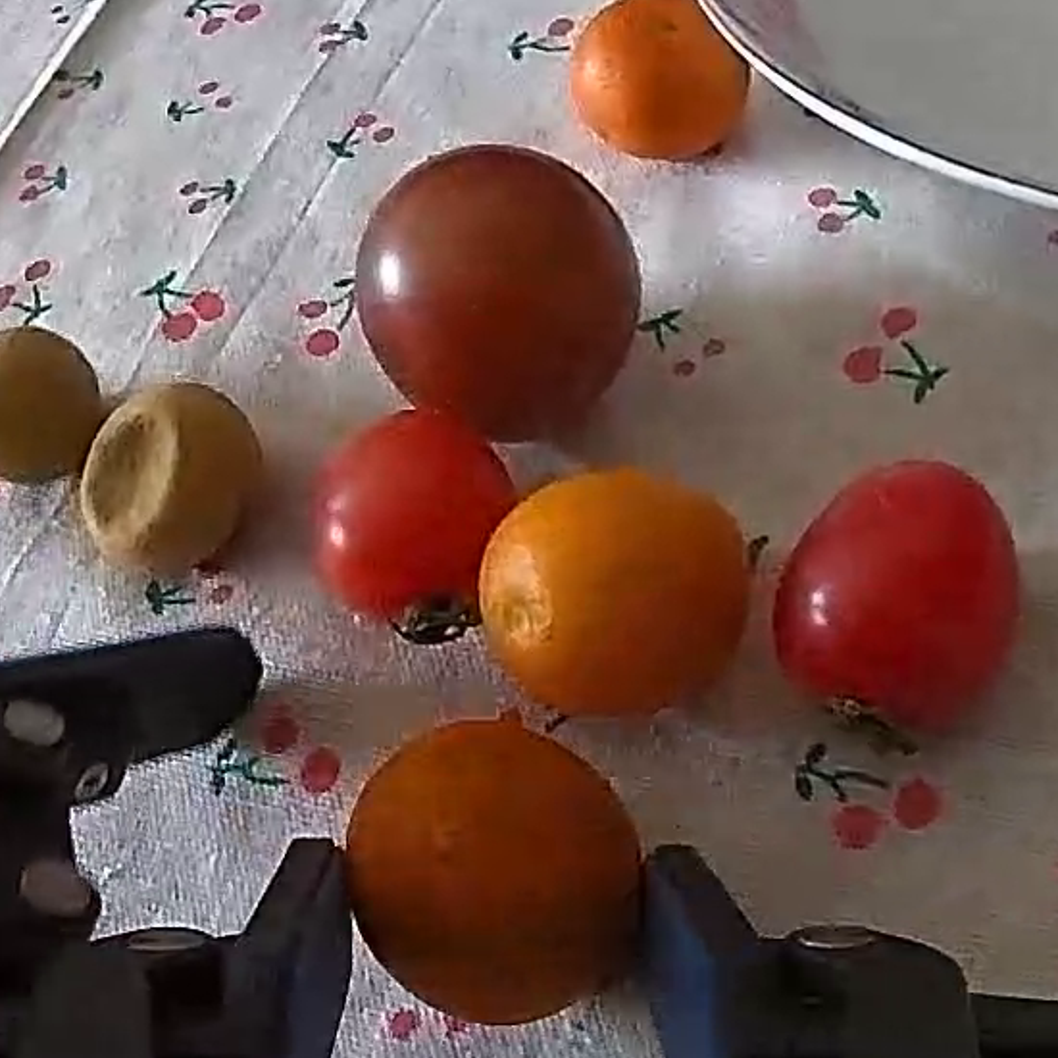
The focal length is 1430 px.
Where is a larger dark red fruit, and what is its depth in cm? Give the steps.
Pixel: (491, 266)
Opposite edges: (367, 228), (630, 347)
Size in pixels = √((630 - 367)² + (347 - 228)²) = 289 px
Real size ≈ 4.1 cm
Distance = focal length × real size / size in pixels = 1430 × 4.1 / 289 = 20.3 cm
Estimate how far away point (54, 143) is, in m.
0.28
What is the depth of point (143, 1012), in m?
0.09
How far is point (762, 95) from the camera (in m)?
0.24
